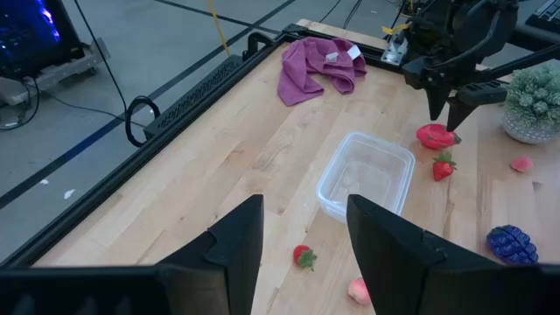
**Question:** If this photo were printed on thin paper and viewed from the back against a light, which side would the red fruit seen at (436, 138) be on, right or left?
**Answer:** Left.

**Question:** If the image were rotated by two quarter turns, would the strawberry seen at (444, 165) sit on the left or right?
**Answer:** Left.

